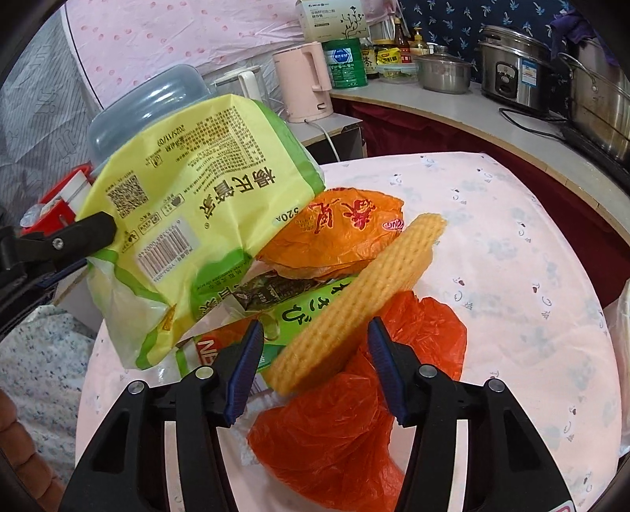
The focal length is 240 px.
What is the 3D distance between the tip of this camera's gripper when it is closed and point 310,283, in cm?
6.4

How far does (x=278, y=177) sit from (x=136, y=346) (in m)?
0.12

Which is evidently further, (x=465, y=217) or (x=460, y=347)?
(x=465, y=217)

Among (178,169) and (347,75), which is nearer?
(178,169)

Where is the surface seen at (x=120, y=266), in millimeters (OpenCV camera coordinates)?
(-102, 1, 97)

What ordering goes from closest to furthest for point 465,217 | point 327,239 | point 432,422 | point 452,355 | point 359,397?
point 432,422
point 359,397
point 452,355
point 327,239
point 465,217

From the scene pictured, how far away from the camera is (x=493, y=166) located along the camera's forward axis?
29.0 cm

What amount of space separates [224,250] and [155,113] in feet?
2.00

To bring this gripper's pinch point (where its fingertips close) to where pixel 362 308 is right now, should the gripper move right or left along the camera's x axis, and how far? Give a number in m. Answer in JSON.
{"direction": "right", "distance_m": 0.023}

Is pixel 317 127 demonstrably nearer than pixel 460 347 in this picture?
No

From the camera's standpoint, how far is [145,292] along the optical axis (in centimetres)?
10.6

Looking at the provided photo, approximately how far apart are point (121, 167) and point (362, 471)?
19.5cm

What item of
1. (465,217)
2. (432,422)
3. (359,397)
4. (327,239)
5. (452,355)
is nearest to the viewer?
(432,422)

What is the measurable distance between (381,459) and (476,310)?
147 mm

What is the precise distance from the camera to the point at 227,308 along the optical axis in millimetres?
200

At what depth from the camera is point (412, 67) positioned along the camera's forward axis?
561 millimetres

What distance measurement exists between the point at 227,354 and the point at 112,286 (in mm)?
72

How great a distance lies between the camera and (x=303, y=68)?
503mm

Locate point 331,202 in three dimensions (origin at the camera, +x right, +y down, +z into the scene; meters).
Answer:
(0.012, -0.049, 0.188)

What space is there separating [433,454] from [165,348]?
123 mm

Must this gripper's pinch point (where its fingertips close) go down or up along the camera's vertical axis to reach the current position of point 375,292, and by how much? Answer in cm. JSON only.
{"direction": "up", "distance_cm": 2.2}

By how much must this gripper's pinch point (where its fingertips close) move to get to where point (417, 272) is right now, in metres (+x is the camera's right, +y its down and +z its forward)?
(0.057, -0.032, 0.004)

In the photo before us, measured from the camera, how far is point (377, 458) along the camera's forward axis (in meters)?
0.09

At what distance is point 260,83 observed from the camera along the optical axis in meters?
0.51

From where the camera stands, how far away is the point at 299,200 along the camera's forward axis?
0.407 ft

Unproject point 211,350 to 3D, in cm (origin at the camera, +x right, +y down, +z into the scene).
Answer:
(-7.0, 5.7, 14.6)

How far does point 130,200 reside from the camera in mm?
99
